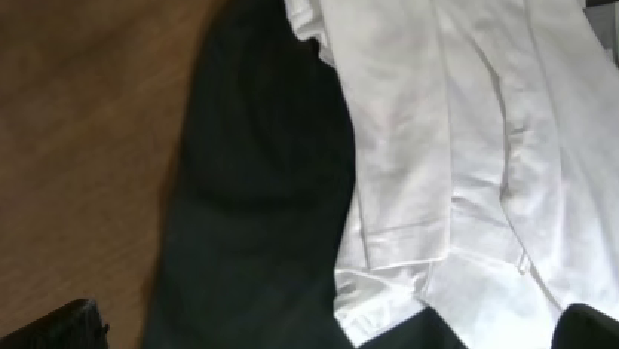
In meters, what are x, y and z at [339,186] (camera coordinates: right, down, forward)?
(0.018, 0.007, 0.286)

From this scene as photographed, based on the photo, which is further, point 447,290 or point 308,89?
point 308,89

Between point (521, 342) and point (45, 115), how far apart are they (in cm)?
30.6

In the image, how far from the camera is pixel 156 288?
0.281 metres

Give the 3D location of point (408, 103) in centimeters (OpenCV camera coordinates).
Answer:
(5.7, -4.1, 27.0)

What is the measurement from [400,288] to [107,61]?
0.219 meters

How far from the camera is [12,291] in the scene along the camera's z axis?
0.282m

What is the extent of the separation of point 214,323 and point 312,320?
5.6cm

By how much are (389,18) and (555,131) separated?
112 mm

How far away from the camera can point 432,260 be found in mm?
267

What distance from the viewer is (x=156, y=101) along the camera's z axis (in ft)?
0.956

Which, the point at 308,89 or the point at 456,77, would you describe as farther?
the point at 308,89

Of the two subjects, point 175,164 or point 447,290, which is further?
point 175,164

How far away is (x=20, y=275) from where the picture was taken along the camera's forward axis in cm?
28.3

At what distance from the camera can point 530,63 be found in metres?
0.262

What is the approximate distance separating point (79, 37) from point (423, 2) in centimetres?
20.7

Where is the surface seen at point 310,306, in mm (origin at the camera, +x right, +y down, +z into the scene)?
(1, 76, 281)

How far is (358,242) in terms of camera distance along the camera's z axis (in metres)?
0.278

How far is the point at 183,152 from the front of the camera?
0.945 feet

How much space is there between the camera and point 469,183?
0.872 feet

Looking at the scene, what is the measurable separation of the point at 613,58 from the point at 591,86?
0.024 meters
